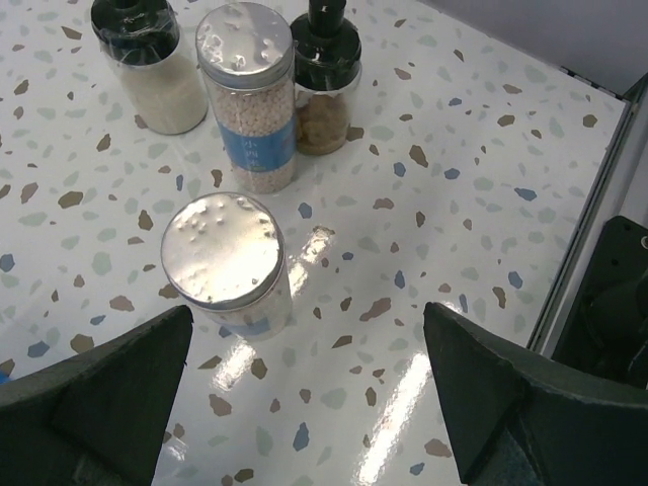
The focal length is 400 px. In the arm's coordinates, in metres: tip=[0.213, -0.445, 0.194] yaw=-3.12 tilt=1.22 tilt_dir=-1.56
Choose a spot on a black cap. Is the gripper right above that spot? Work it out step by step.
Black cap: pixel (327, 19)
Spot straight below the gripper: (309, 359)
Gap right in the image ≈ 0.009 m
Gap up in the image ≈ 0.203 m
Image right, in the arm's axes = (cos(yaw), sin(yaw)) = (cos(-3.12), sin(-3.12)) = (-1.000, -0.022)
Image up, in the arm's axes = (-sin(yaw), cos(yaw)) = (0.022, -1.000)
Move = gap right × image right + gap up × image up = 0.009 × (-1.000, -0.022) + 0.203 × (0.022, -1.000) = (-0.005, -0.203) m
Target = tip + move = (0.213, -0.445) + (-0.005, -0.203) = (0.208, -0.648) m
Length of the move = √((-0.005)² + (-0.203)²) = 0.203 m
Lined up (within 0.02 m)? 0.203 ≥ 0.02, so no
